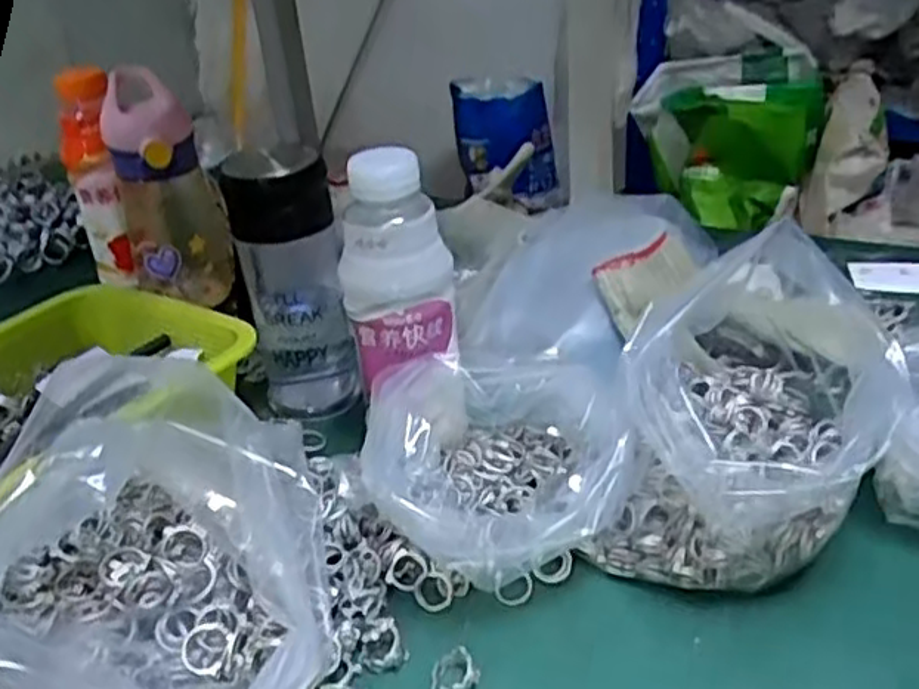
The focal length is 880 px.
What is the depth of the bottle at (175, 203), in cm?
74.8
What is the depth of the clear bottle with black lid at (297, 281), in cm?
60.9
